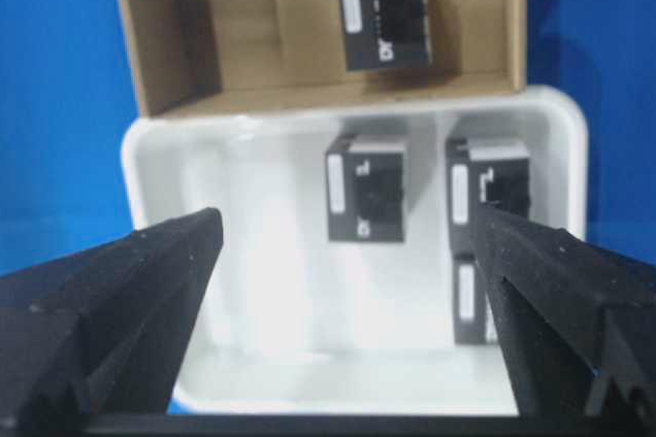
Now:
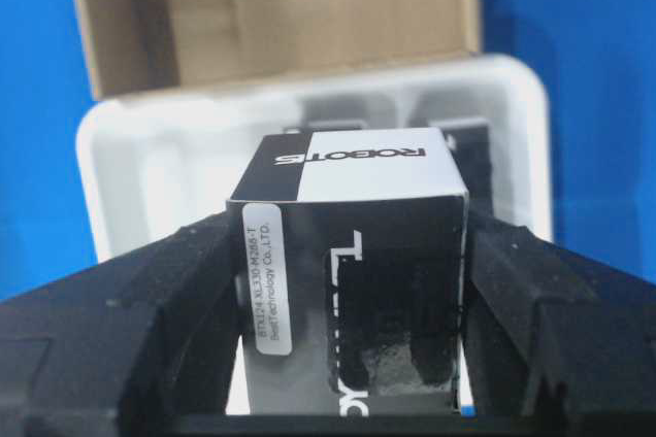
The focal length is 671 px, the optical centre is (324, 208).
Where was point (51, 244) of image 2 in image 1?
[94, 236]
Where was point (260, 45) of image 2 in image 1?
[302, 58]
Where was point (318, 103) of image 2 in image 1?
[359, 120]
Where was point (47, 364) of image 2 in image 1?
on the gripper
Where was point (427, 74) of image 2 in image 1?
[470, 103]
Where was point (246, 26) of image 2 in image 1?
[288, 38]
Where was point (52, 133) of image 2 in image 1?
[95, 132]
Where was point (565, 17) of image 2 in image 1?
[616, 43]
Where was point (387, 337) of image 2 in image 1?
out of view
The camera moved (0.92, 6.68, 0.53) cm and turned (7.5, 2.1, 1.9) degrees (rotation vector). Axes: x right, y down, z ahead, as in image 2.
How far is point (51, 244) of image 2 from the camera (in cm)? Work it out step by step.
In image 1: (94, 236)
Lens distortion: small
With the camera's turn undone = (94, 236) rotated by (-7.5, -2.1, -1.9) degrees = (65, 334)
Disparity in y = 334 − 244 = 90 px
Pixels from centre = 334 − 208 = 126 px
Depth = (focal length × move down − pixels from centre × move ahead) ÷ disparity = (671 × 6.68 − 126 × 0.53) ÷ 90 = (4482.28 − 66.78) ÷ 90 = 4415.5 ÷ 90 = 49.1 cm
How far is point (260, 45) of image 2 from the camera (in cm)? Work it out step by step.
In image 1: (302, 58)
Lens distortion: small
With the camera's turn undone = (302, 58) rotated by (-7.5, -2.1, -1.9) degrees = (275, 149)
Disparity in y = 149 − 45 = 104 px
Pixels from centre = 149 − 208 = -59 px
Depth = (focal length × move down − pixels from centre × move ahead) ÷ disparity = (671 × 6.68 − (-59) × 0.53) ÷ 104 = (4482.28 − (-31.27)) ÷ 104 = 4513.55 ÷ 104 = 43.4 cm
